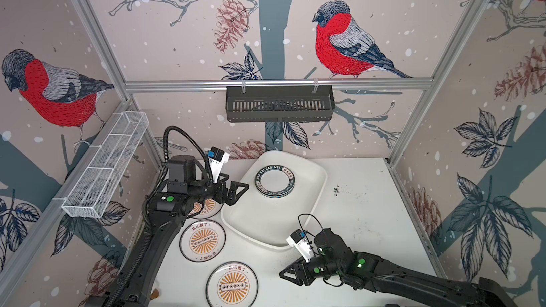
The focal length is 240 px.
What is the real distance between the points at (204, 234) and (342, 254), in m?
0.567
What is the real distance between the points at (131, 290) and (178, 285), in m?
0.478
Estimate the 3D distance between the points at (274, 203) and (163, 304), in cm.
55.7
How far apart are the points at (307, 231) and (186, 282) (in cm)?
47.3
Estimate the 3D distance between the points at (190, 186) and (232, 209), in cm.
40.9
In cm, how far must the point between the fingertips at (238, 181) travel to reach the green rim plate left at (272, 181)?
38.5
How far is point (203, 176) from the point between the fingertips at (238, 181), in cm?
10.9
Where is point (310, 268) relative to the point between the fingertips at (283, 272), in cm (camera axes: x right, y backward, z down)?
7.0, 7.5, -3.9
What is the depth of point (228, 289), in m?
0.837
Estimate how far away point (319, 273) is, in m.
0.666
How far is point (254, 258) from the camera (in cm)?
91.2
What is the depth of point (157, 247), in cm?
47.2
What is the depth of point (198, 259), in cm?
90.2
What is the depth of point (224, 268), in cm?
87.4
